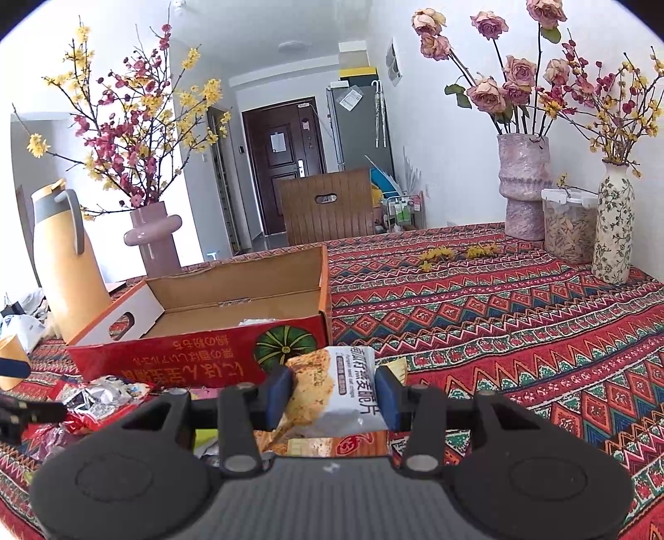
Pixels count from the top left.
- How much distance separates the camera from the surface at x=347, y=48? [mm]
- Approximately 2861 mm.
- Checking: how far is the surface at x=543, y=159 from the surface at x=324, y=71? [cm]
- Just about 439.7 cm.
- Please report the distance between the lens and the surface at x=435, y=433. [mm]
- 67 mm or so.
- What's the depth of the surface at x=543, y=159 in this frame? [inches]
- Roughly 19.3 in from the viewpoint.
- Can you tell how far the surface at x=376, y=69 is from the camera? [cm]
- It's 256.1 cm away.
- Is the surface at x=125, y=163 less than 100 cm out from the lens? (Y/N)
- Y
